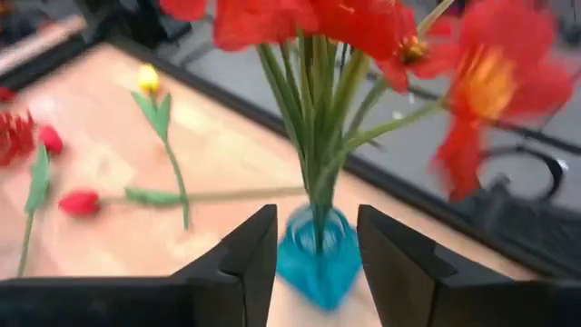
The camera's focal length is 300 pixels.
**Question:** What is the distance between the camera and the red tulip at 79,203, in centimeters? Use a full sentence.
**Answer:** The range from the camera to the red tulip at 79,203 is 37 centimeters.

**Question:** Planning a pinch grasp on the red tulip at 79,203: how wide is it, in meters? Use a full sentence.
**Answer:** For the red tulip at 79,203, the width is 0.03 meters.

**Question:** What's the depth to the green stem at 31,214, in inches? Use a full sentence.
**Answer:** From where the picture was taken, the green stem at 31,214 is about 15 inches away.

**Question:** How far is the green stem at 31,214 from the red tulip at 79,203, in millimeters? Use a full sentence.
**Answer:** Going straight from the green stem at 31,214 to the red tulip at 79,203 covers 88 millimeters.

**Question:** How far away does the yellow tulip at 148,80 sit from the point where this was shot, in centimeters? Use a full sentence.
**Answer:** In camera coordinates, the yellow tulip at 148,80 has a depth of 50 centimeters.

